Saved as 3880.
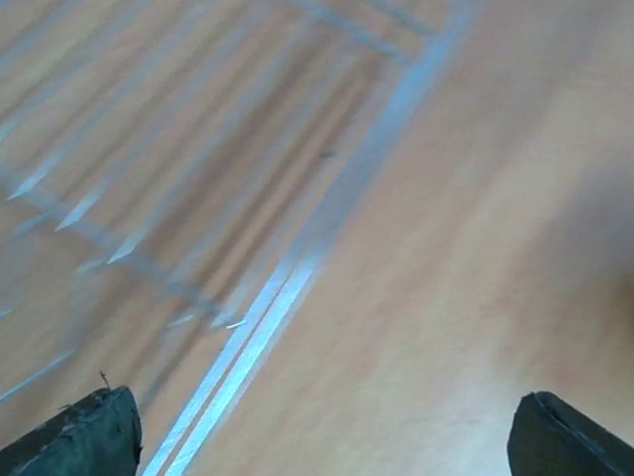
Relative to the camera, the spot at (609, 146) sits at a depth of 0.371 m.
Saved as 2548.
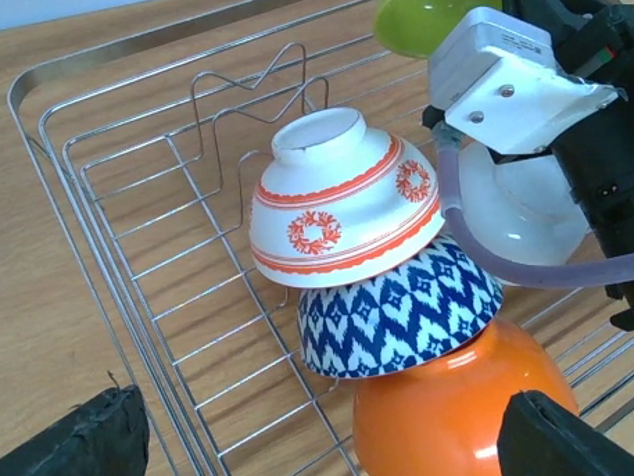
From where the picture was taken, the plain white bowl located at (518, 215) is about 0.342 m away.
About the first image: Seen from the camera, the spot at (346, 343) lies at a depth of 0.301 m.
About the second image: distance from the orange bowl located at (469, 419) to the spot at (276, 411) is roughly 0.144 m
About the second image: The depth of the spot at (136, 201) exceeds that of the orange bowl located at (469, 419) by 0.149 m.
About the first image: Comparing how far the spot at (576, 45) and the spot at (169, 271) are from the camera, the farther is the spot at (576, 45).
